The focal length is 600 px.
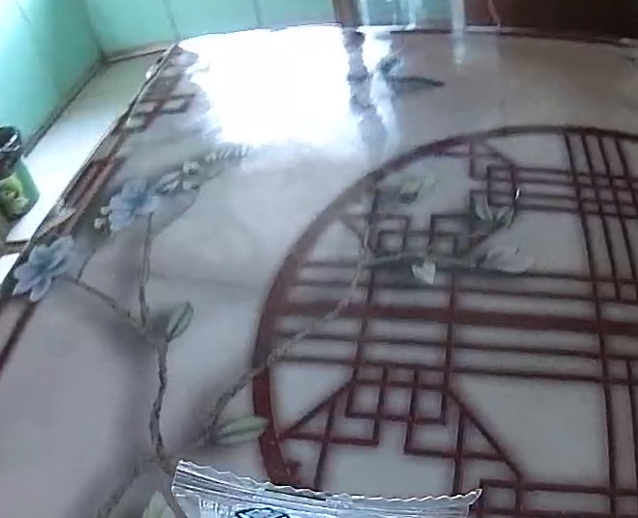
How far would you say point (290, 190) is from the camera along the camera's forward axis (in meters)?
0.450

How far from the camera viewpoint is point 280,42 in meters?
0.668

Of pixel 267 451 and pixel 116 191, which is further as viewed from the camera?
pixel 116 191

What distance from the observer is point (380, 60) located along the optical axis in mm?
594

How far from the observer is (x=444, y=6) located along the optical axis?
1130 mm

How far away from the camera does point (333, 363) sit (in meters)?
0.328

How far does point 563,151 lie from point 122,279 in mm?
350

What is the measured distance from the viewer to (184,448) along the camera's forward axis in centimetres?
30.3

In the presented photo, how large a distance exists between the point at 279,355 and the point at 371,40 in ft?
1.416

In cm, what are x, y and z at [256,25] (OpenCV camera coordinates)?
(-28.4, -111.0, 265.9)

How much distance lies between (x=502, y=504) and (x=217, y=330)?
0.644 feet

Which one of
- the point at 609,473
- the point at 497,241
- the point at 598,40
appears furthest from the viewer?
the point at 598,40

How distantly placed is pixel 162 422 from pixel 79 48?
9.175 feet

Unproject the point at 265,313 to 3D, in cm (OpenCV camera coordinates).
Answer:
(-3.2, 3.3, 36.4)

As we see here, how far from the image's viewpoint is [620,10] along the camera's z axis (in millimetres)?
990

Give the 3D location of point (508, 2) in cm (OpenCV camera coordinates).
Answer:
(35.6, -50.5, 103.4)

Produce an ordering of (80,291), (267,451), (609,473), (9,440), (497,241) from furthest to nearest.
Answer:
(80,291)
(497,241)
(9,440)
(267,451)
(609,473)

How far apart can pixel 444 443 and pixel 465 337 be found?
0.226 ft

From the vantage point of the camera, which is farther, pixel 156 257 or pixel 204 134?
pixel 204 134

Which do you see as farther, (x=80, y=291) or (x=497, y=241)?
(x=80, y=291)

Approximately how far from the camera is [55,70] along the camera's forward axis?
2463 millimetres

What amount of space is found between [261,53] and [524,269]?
42.4 cm

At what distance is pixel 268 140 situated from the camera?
51.0 centimetres
